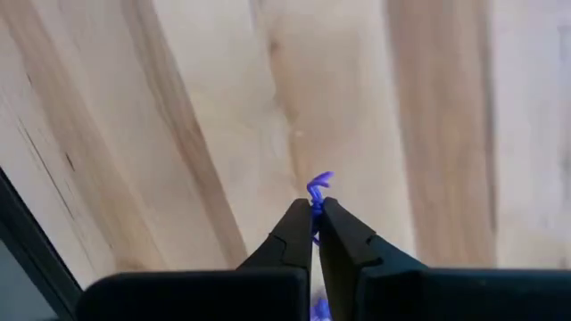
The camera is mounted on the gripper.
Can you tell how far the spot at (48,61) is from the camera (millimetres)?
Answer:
119 mm
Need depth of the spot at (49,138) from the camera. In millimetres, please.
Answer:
130 mm
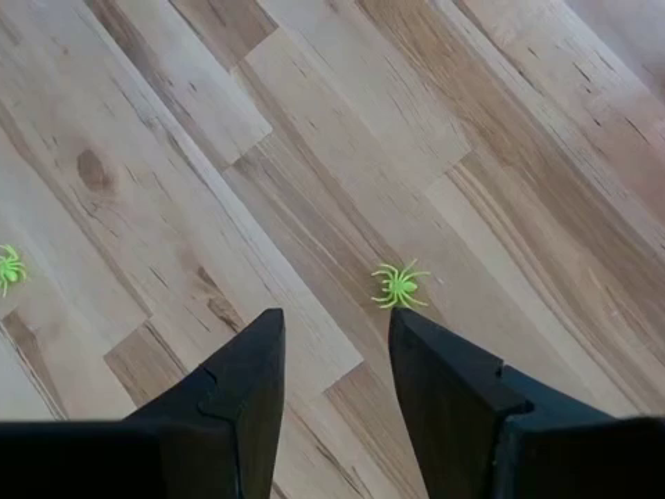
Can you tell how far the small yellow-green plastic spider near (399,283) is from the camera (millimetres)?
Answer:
269 mm
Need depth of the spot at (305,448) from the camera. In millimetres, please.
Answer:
267 mm
